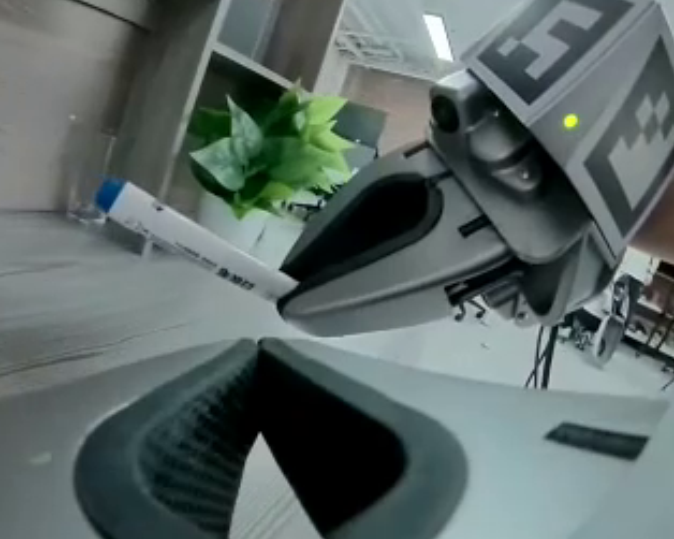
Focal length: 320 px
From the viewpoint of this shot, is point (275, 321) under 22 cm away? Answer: No
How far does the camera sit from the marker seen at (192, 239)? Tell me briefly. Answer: Close to 12.4 cm.
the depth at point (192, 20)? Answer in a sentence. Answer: Point (192, 20) sits about 26.6 cm away.
